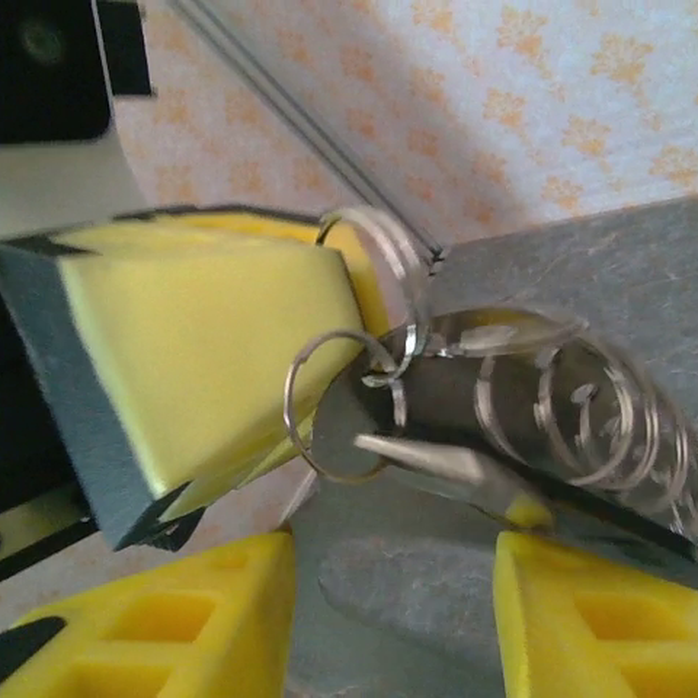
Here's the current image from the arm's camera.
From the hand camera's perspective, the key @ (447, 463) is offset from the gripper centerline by 2.9 centimetres up.
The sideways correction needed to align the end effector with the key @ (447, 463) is 0.6 centimetres to the right.
